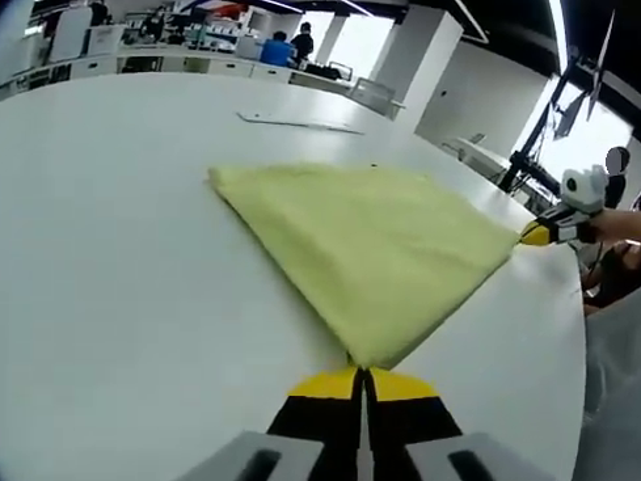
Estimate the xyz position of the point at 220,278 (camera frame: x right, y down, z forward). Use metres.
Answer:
(-0.059, 0.022, 0.155)

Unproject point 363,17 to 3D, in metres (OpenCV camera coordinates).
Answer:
(0.684, -4.701, 4.358)

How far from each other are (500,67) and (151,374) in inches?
214.57

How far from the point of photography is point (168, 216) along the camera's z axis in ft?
0.593

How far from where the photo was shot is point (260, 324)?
13.9 centimetres

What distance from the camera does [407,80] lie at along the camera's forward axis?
3585 mm

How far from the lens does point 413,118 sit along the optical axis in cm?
408.9

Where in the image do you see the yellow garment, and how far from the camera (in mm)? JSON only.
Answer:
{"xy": [367, 241], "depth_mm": 227}

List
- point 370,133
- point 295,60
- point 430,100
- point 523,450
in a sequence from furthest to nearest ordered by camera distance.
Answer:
1. point 430,100
2. point 295,60
3. point 370,133
4. point 523,450

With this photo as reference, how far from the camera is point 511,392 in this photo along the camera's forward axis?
0.444 ft

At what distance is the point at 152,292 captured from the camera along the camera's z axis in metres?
0.130

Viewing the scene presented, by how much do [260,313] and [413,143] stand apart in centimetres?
74.8

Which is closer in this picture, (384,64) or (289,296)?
(289,296)

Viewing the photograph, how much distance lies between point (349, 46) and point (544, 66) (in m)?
3.847

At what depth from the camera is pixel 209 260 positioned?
0.535 feet

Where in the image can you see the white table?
(85, 312)

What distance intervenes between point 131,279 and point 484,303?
27.0 centimetres

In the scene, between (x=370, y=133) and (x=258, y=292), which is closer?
(x=258, y=292)

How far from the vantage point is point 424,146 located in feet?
2.533
